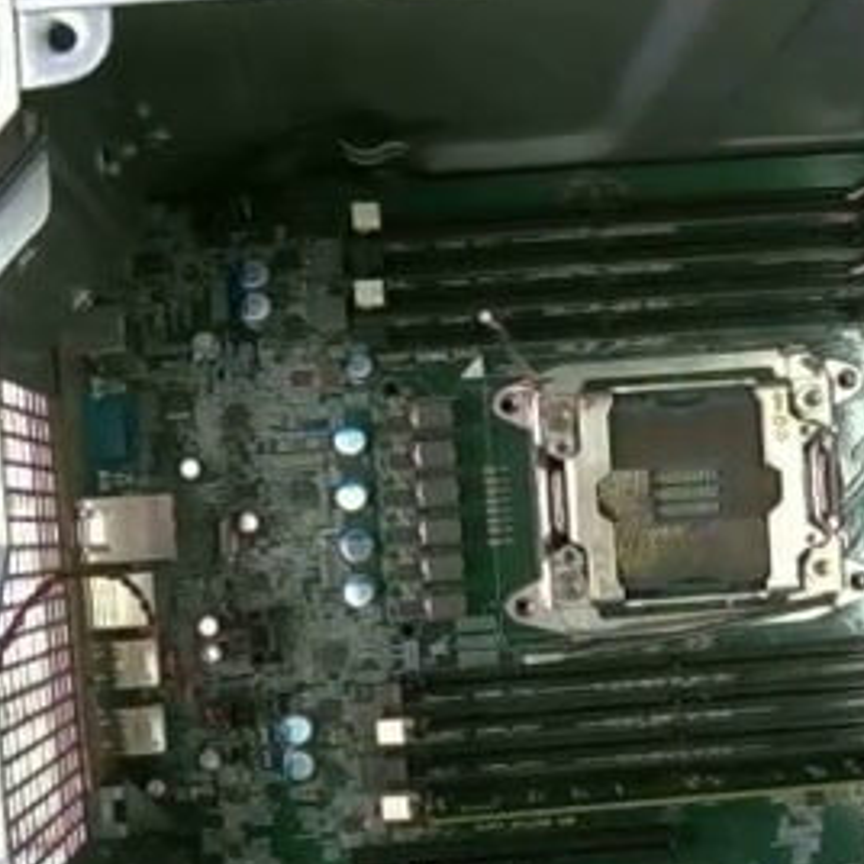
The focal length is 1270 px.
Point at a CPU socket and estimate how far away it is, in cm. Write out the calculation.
Location: (685, 465)
Opposite edges: (536, 502), (838, 482)
Apparent size = √((838 − 536)² + (502 − 482)²) = 303 px
True size ≈ 8.4 cm
Depth = focal length × true size / apparent size = 1270 × 8.4 / 303 = 35.2 cm
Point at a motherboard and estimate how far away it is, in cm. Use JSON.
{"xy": [662, 546], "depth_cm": 34.9}
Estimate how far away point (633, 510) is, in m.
0.348
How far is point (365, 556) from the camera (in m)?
0.343
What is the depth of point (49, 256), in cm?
24.3
